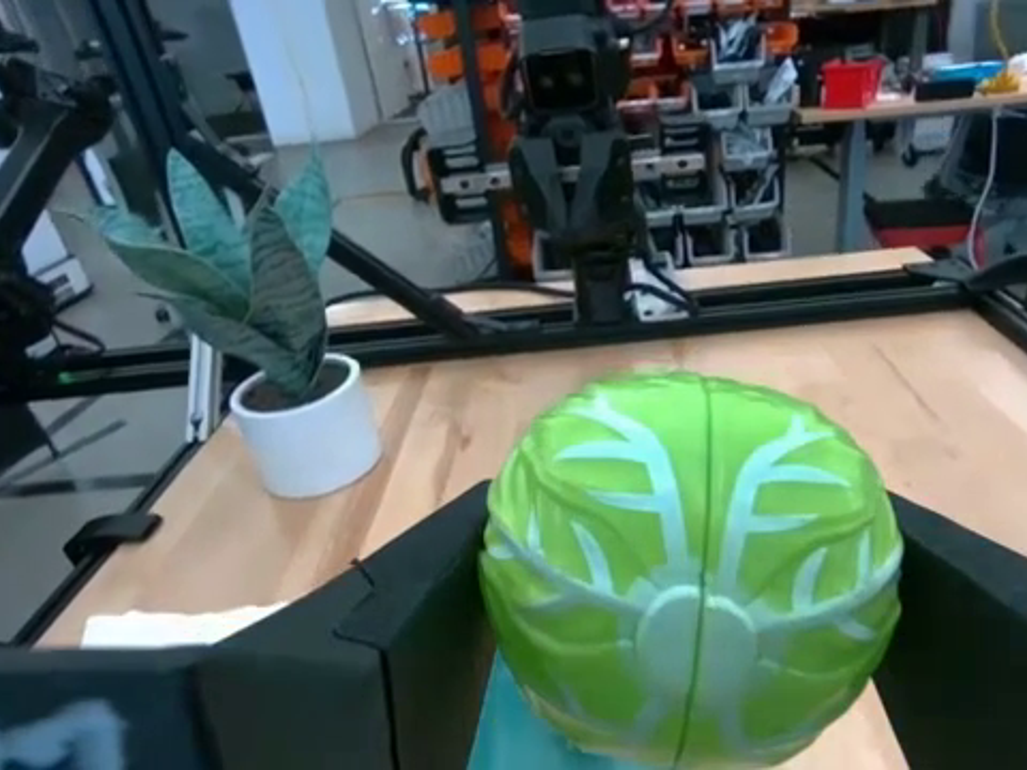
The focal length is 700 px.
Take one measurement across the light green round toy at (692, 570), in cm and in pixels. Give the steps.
Actual size ≈ 4.9 cm
Opposite edges: (482, 570), (897, 570)
Size in pixels = 897 − 482 = 415 px
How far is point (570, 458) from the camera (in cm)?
8.1
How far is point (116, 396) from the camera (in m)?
2.762
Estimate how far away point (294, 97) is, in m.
5.003
